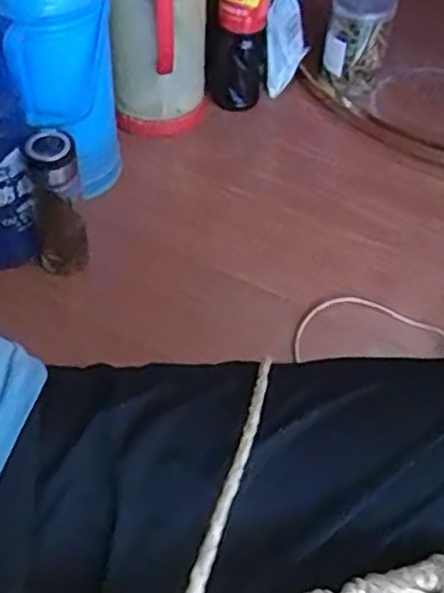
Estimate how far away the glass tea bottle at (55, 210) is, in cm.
93.1
